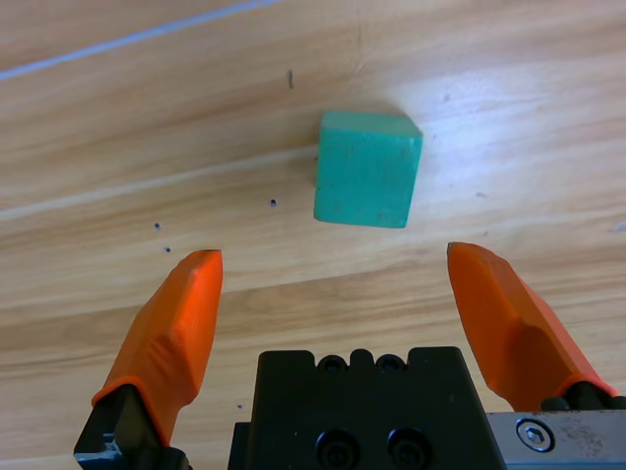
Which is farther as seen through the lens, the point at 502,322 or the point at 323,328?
the point at 323,328

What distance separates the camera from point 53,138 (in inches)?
7.96

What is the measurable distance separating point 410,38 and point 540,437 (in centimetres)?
15.9

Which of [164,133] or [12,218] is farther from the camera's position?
[12,218]

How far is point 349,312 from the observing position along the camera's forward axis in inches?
9.48

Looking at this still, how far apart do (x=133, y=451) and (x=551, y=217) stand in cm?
21.2

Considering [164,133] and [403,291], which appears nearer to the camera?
[164,133]

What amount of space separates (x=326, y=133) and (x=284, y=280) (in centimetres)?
10.8

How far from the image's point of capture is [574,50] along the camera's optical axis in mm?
168

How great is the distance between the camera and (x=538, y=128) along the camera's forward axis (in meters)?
0.183

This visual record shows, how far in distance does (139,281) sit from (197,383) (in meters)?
0.156

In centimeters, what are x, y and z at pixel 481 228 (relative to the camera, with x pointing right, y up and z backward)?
(9.0, 0.4, -20.9)

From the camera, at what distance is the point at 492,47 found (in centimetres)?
16.9

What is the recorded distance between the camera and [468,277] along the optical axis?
0.400ft

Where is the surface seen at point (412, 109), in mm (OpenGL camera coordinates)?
(47, 59, -184)

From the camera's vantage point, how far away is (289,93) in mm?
184

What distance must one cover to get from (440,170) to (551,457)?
0.151m

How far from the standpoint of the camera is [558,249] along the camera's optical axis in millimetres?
212

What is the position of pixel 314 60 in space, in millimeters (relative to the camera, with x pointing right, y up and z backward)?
(1, 79, -177)

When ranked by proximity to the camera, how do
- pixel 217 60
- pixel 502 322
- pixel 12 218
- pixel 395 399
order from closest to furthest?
pixel 395 399, pixel 502 322, pixel 217 60, pixel 12 218

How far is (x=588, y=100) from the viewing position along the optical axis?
0.176m

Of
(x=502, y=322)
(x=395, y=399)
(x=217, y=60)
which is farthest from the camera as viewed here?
(x=217, y=60)

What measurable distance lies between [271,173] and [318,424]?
15.4 centimetres
